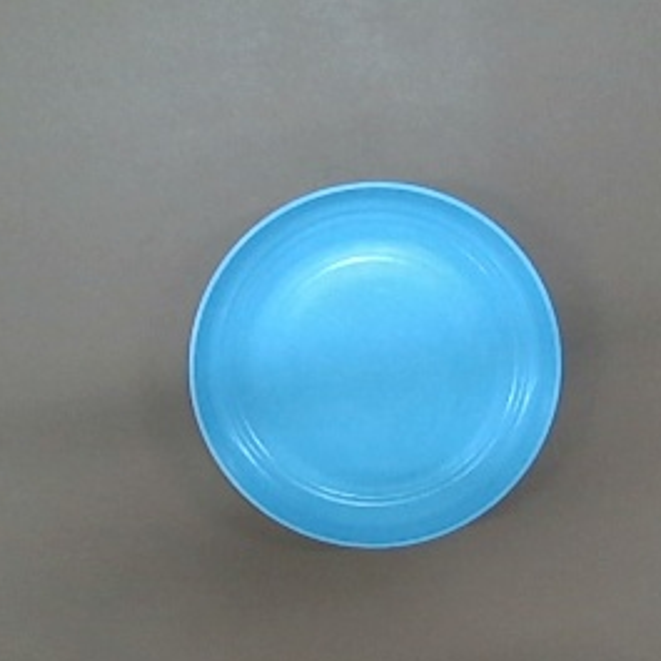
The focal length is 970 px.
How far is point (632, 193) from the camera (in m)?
0.525
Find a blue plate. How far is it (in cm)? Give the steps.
Pixel: (372, 370)
Endpoints: (190, 365), (559, 365)
Size in pixels = 559 - 190 = 369 px
Real size ≈ 19.6 cm
Depth = focal length * real size / size in pixels = 970 * 19.6 / 369 = 51.5 cm
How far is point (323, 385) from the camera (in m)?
0.531
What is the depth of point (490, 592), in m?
0.572
